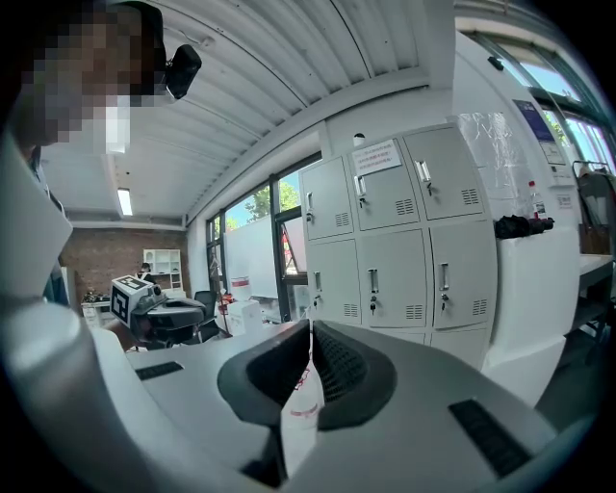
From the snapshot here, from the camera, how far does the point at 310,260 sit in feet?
2.696

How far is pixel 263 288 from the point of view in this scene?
7.486ft

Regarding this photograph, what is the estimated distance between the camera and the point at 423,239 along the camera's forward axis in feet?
1.700

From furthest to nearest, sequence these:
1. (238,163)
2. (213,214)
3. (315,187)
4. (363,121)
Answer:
(213,214), (238,163), (363,121), (315,187)

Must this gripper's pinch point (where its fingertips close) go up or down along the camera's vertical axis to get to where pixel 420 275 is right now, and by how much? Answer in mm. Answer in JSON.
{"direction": "down", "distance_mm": 64}

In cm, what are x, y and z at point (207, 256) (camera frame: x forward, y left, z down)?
(353.8, 280.6, 23.9)

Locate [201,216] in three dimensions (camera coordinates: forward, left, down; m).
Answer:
(3.229, 2.784, -0.823)

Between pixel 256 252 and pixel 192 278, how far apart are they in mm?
3008

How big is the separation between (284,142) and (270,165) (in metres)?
0.384

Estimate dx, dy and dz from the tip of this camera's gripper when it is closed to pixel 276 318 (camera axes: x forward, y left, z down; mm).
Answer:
(2066, 514, 1074)

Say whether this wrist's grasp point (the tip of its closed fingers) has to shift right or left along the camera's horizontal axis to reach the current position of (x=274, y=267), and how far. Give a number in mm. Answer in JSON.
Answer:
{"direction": "left", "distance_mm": 480}

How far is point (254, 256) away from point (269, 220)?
0.689 m

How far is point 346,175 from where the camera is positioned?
0.706m

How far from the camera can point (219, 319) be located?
98.60 inches

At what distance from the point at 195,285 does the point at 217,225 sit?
1.915m

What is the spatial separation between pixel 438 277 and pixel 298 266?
1585 mm

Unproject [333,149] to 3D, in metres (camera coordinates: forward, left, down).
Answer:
(1.266, -0.239, -0.967)

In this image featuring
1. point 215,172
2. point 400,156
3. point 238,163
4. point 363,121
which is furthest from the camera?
point 215,172

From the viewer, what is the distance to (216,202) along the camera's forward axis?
265.2 centimetres

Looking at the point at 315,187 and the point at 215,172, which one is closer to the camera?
the point at 315,187

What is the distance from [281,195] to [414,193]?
6.090ft

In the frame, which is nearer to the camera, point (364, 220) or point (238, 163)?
point (364, 220)

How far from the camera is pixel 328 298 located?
75.4 cm

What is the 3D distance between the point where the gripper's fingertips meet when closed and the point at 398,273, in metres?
0.611

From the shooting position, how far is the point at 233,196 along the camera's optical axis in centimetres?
256.0

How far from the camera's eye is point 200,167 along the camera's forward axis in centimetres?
190.8
